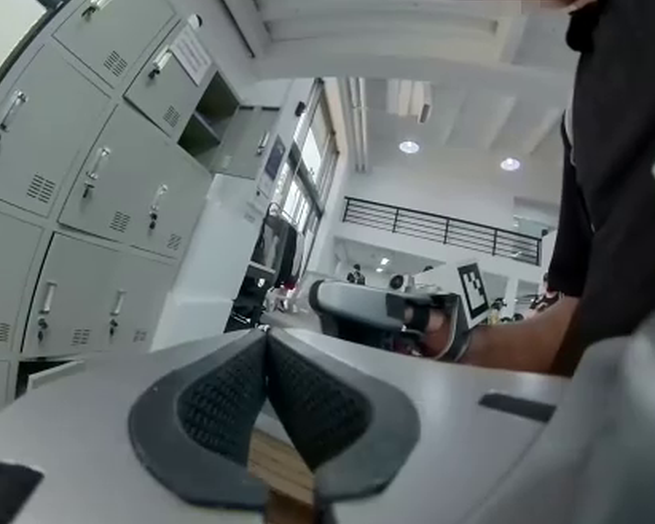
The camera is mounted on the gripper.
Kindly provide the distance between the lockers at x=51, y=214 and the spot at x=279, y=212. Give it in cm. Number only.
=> 248
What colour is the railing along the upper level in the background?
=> Black
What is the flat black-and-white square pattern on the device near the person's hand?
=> It looks like a square fiducial marker, the kind used for camera tracking.
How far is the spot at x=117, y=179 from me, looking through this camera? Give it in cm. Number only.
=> 55
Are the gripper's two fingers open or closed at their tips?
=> Closed at the tips
